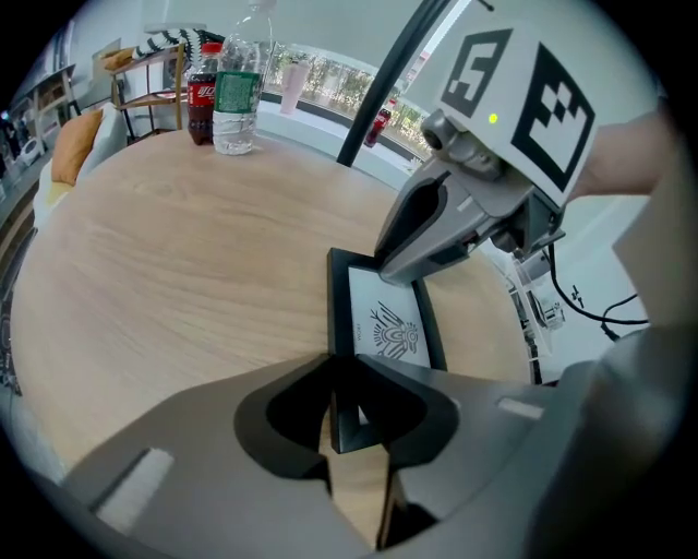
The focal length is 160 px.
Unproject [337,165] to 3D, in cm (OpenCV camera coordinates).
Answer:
(-1.8, -20.9, 27.6)

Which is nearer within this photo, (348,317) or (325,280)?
(348,317)

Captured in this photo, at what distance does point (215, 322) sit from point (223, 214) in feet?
0.350

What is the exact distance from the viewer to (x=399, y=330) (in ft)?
0.439

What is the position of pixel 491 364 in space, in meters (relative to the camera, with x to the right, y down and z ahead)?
(0.218, 0.133, 0.185)

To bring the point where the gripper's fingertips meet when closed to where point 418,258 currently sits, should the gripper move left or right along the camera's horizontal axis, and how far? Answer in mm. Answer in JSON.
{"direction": "right", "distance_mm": 40}

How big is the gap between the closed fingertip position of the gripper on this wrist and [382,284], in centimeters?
6.3

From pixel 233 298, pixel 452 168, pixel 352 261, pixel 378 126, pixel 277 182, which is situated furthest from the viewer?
pixel 378 126

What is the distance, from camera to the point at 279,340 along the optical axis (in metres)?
0.108

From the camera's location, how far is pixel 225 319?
0.099 metres

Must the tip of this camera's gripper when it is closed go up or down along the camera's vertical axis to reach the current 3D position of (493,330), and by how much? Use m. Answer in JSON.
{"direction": "down", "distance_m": 0.041}

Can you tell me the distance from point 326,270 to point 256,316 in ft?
0.236

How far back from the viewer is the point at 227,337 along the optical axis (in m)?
0.094

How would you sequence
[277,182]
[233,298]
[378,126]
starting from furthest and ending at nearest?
[378,126]
[277,182]
[233,298]

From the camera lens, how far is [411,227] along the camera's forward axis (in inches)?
5.60

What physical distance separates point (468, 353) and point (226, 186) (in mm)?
363

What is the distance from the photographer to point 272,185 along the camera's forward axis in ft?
0.595

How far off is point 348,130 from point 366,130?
56.3 cm

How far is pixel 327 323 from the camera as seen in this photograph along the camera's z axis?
0.402 ft

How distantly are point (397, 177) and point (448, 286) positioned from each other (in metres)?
0.707

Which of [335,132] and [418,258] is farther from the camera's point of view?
[335,132]

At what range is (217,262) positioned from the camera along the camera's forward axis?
11.4 centimetres

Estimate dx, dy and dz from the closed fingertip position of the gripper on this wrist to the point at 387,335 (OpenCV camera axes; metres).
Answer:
(0.025, -0.005, 0.019)

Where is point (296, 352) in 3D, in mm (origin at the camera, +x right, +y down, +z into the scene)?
(-36, 54, 109)

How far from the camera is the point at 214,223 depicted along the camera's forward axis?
0.127 meters

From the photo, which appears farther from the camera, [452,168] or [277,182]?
[277,182]

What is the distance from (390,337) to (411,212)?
10.9 cm
